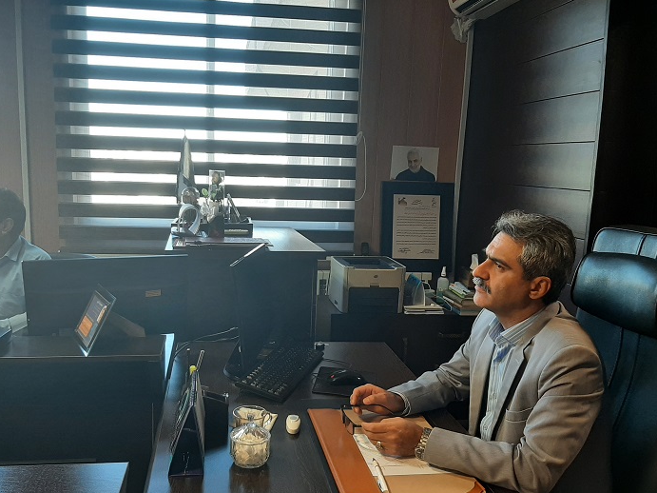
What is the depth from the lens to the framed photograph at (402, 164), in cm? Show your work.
Edges: (390, 163), (438, 163)
Real size parallel to the image plane ≈ 29.4 cm
Size in pixels = 438 - 390 = 48 px
Focal length ≈ 580 px
Distance = focal length × real size / size in pixels = 580 × 29.4 / 48 = 355.2 cm
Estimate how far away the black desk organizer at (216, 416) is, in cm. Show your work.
Edges: (213, 392), (215, 449)
Real size parallel to the image plane ≈ 14.7 cm
Size in pixels = √((215 - 213)² + (449 - 392)²) = 57 px
Distance = focal length × real size / size in pixels = 580 × 14.7 / 57 = 149.6 cm
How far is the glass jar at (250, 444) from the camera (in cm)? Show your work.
Edges: (250, 420), (250, 469)
Real size parallel to the image plane ≈ 11.5 cm
Size in pixels = 469 - 420 = 49 px
Distance = focal length × real size / size in pixels = 580 × 11.5 / 49 = 136.1 cm
